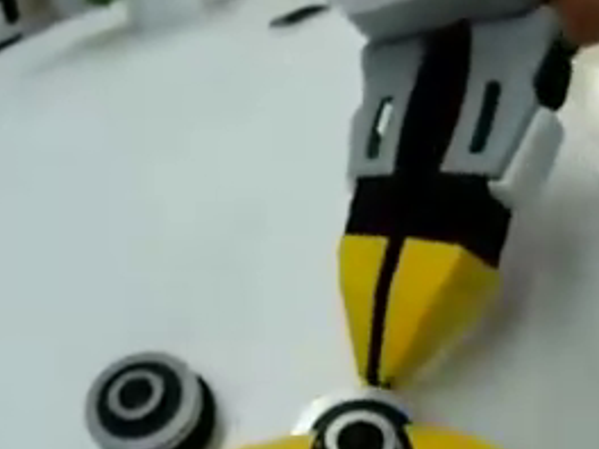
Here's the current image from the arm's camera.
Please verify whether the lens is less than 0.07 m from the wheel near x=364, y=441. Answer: No.
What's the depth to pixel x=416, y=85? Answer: 0.171 m.
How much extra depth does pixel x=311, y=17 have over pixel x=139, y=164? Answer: 0.318 m.
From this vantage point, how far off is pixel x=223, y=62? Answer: 0.511 m.
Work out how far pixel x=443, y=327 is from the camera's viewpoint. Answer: 0.139 m.
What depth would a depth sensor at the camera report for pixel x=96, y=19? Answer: 1.039 m.
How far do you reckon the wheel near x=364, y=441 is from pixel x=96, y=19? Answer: 1.192 m.
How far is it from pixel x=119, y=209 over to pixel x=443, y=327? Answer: 0.215 m.
